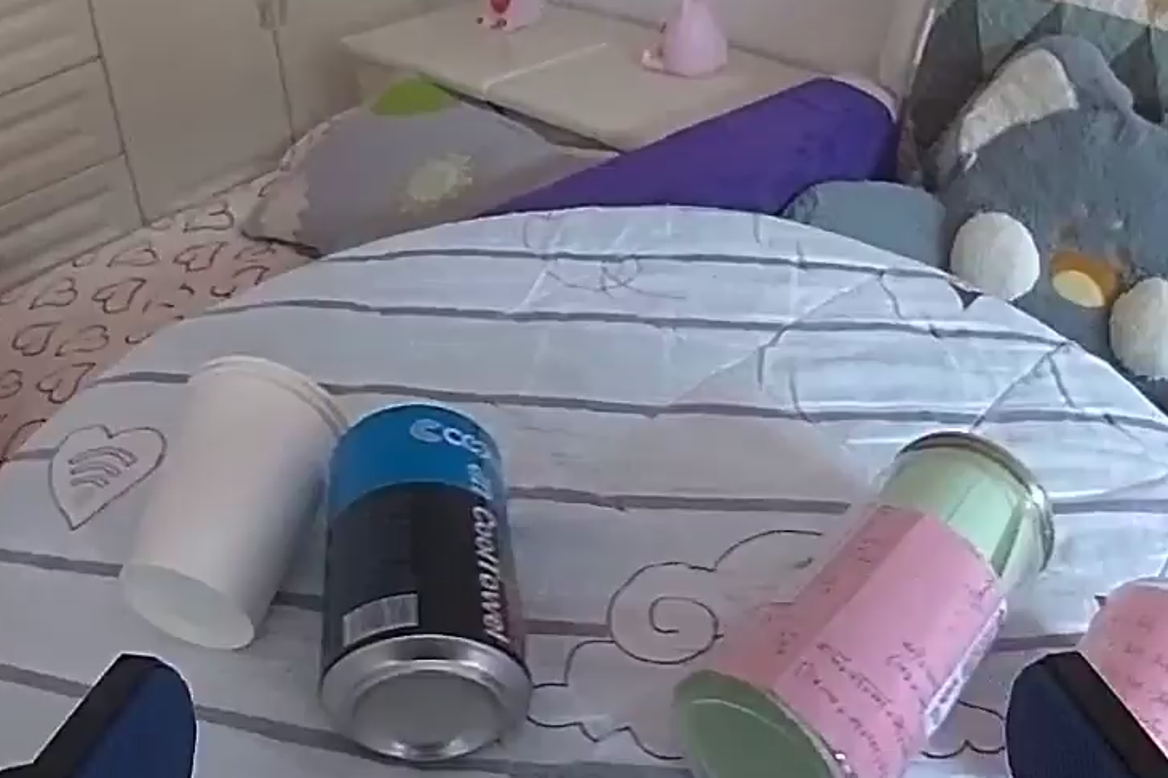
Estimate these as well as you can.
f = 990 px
Input: For a person standing where the camera is and facing the same way, which hand, left or right, is nearer to the white cup?
Output: left
Input: Assuming grippers parked at each side edge of the image and the closer one picks things up, will the left gripper pick up the white cup?
Output: yes
